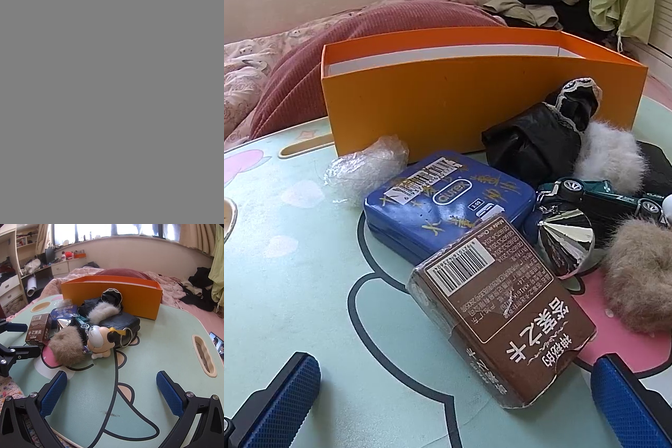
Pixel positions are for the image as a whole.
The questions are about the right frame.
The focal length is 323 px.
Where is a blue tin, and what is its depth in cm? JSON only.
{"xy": [451, 204], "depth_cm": 14.0}
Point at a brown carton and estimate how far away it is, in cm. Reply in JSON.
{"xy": [503, 312], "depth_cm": 9.6}
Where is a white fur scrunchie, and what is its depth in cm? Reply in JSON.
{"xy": [611, 157], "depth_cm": 14.6}
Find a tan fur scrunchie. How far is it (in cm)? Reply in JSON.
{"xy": [661, 280], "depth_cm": 10.6}
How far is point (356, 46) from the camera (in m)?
0.22
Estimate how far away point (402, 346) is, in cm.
12.0
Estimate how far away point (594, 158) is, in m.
0.15
